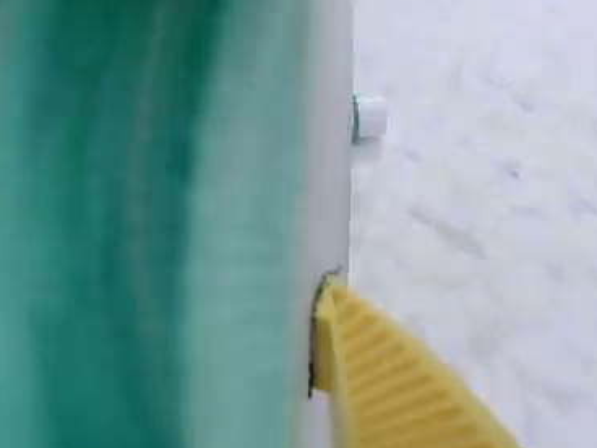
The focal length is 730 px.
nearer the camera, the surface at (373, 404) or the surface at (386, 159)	the surface at (373, 404)
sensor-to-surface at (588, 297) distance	28 cm
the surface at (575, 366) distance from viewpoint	27 cm
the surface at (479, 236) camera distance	30 cm
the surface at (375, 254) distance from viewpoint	30 cm
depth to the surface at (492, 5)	39 cm
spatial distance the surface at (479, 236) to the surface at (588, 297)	4 cm
